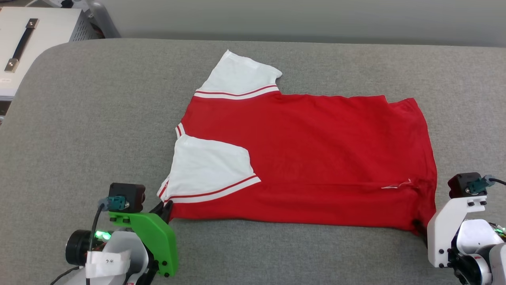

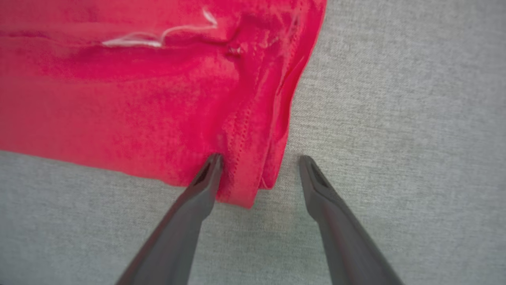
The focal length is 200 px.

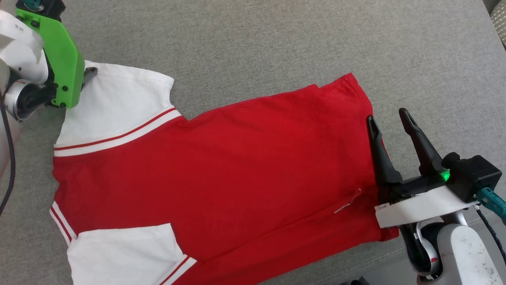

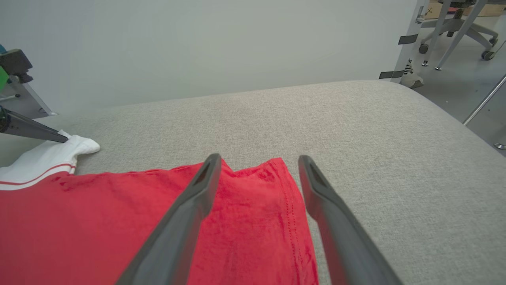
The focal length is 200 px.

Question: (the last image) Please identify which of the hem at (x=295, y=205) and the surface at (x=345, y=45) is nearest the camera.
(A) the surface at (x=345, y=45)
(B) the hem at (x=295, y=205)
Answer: (B) the hem at (x=295, y=205)

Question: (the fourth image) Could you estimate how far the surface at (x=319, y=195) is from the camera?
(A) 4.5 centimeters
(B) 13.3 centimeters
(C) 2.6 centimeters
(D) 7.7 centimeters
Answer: (D) 7.7 centimeters

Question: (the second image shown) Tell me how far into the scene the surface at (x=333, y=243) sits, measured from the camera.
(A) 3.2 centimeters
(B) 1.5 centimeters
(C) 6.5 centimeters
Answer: (C) 6.5 centimeters

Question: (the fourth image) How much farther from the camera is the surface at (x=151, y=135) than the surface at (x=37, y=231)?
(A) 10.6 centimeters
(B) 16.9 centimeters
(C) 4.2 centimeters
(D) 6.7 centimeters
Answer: (A) 10.6 centimeters

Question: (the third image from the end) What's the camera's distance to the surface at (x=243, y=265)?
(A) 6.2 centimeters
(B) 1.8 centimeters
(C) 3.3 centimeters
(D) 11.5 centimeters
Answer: (D) 11.5 centimeters

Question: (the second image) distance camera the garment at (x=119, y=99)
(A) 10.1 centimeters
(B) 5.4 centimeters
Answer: (A) 10.1 centimeters

